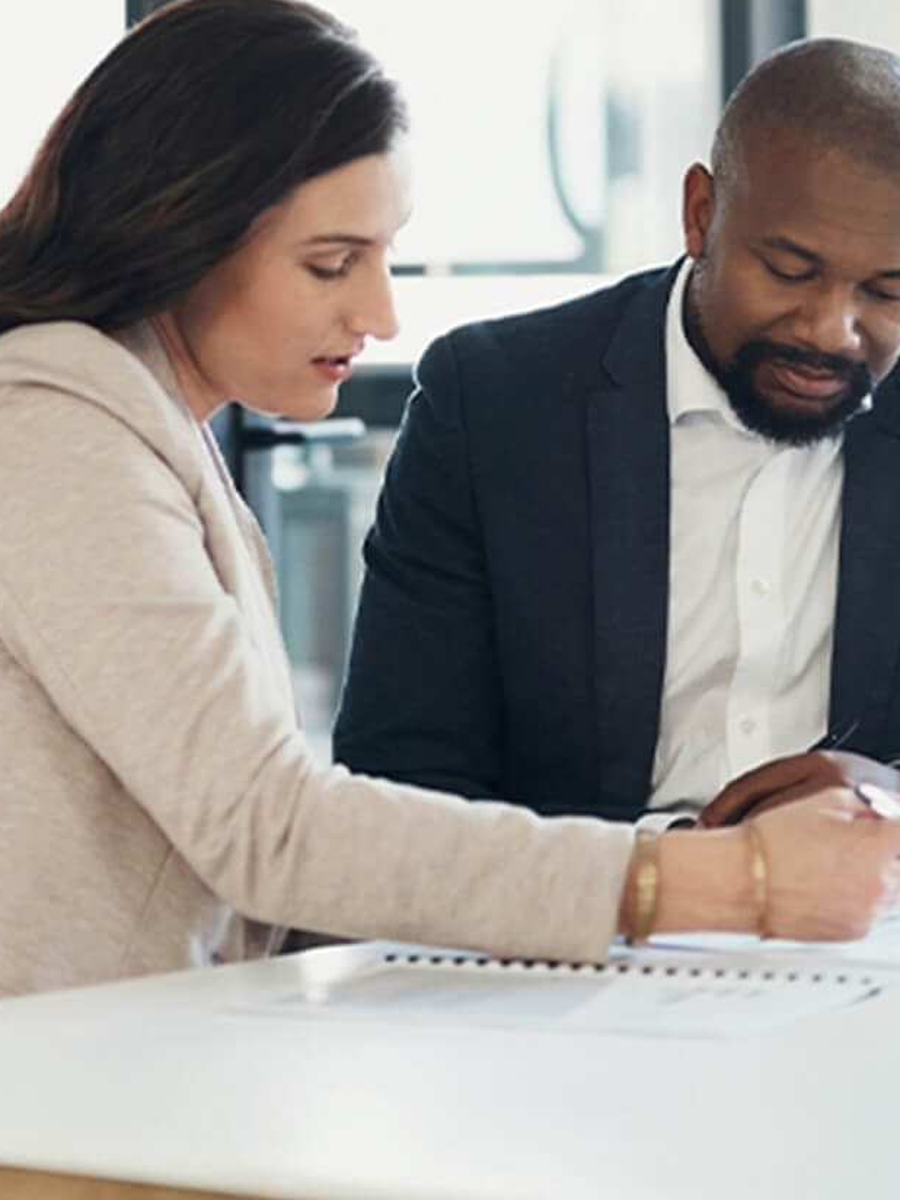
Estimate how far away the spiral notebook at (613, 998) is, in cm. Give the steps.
Edges: (309, 958), (878, 990)
Actual size ≈ 30.5 cm
Size in the image = √((878 - 309)² + (990 - 958)²) = 570 px
Focal length ≈ 6020 px
Depth = focal length × actual size / size in the image = 6020 × 30.5 / 570 = 322.1 cm
